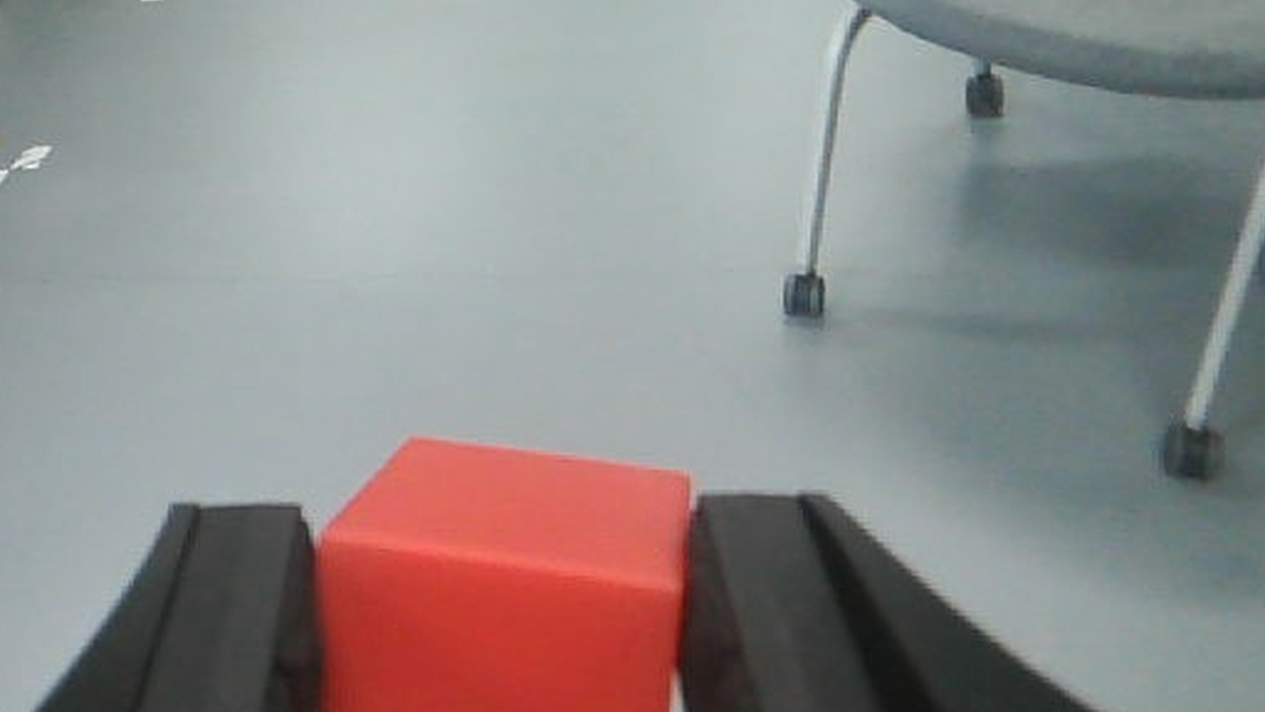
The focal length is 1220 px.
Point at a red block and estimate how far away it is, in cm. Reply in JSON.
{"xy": [500, 587], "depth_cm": 10.5}
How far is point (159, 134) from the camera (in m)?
2.09
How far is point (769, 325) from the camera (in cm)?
148.3
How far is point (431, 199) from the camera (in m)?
1.81
